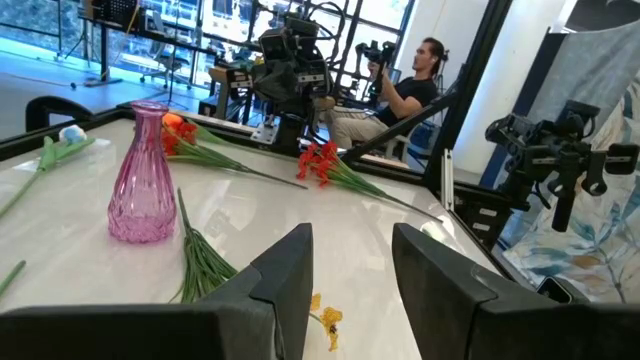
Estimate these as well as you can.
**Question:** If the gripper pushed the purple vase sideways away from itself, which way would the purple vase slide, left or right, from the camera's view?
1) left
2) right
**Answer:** 1

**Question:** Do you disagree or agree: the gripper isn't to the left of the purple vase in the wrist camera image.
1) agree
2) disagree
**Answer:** 1

